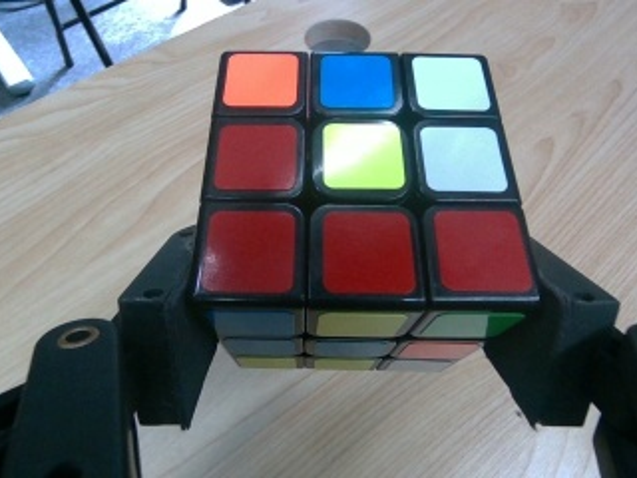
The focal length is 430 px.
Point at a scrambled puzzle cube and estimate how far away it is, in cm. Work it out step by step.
Position in the image: (363, 188)
Edge pixels: (202, 211), (520, 211)
Apparent size = 520 − 202 = 318 px
Actual size ≈ 5.8 cm
Depth = focal length × actual size ÷ apparent size = 430 × 5.8 ÷ 318 = 7.8 cm
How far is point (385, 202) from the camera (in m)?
0.079
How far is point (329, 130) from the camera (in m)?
0.086
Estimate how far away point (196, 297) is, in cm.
7.3
